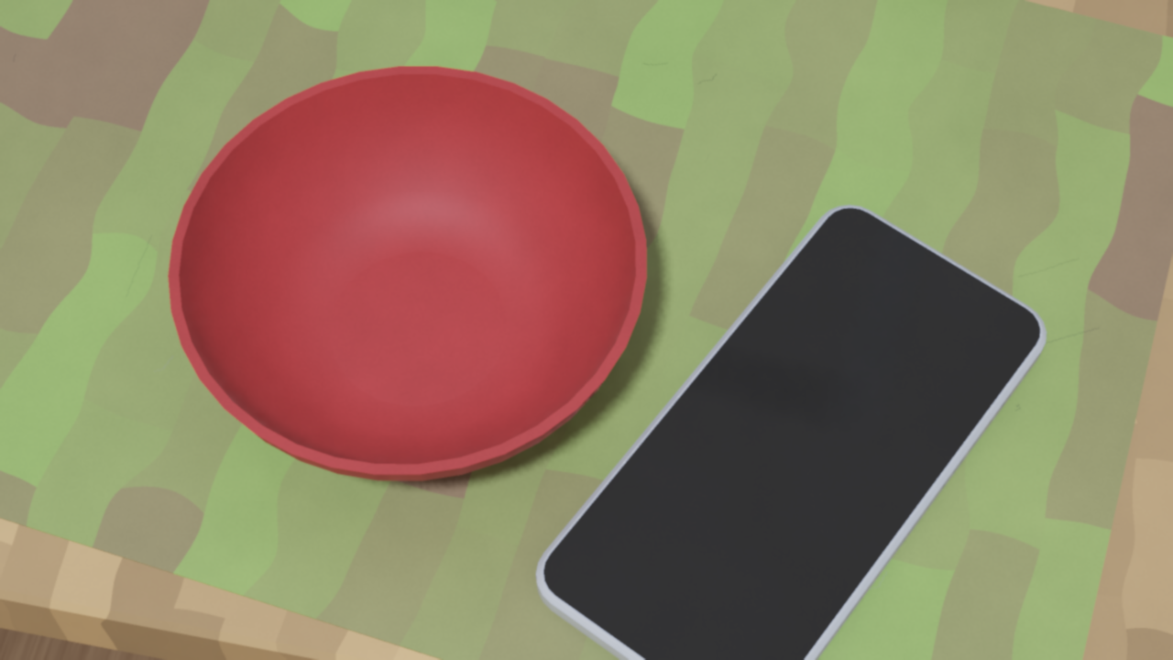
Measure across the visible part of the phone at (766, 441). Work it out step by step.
Real size ≈ 7.6 cm
Edge pixels: (685, 381), (903, 541)
Size in pixels = √((903 - 685)² + (541 - 381)²) = 270 px
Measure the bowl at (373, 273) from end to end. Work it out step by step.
Real size ≈ 13.2 cm
Edge pixels: (168, 273), (646, 273)
Size in pixels = 646 - 168 = 478 px
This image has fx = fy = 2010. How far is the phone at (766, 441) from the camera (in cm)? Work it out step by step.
Depth = focal length · real size / size in pixels = 2010 · 7.6 / 270 = 56.6 cm
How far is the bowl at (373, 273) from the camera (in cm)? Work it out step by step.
Depth = focal length · real size / size in pixels = 2010 · 13.2 / 478 = 55.5 cm
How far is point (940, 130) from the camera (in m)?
0.63
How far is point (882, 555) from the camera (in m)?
0.55
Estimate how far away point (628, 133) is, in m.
0.63
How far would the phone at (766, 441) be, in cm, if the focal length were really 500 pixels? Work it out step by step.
Depth = focal length · real size / size in pixels = 500 · 7.6 / 270 = 14.1 cm
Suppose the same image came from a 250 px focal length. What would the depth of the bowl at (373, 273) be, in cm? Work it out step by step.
Depth = focal length · real size / size in pixels = 250 · 13.2 / 478 = 6.9 cm
